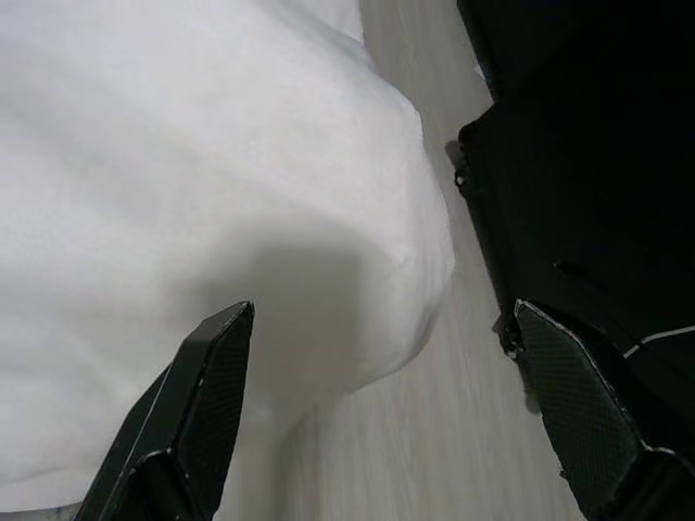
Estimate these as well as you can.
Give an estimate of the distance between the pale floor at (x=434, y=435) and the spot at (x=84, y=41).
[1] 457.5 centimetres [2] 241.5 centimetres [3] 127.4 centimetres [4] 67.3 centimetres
4
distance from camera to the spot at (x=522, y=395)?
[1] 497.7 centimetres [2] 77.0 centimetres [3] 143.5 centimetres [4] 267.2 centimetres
2
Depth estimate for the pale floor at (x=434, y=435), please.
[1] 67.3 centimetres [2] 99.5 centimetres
1
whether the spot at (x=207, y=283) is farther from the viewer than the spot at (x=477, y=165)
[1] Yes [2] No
2
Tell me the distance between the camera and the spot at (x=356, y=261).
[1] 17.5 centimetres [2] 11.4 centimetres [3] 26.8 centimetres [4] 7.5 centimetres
1
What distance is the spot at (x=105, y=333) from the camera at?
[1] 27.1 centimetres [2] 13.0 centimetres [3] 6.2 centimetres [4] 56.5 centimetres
2
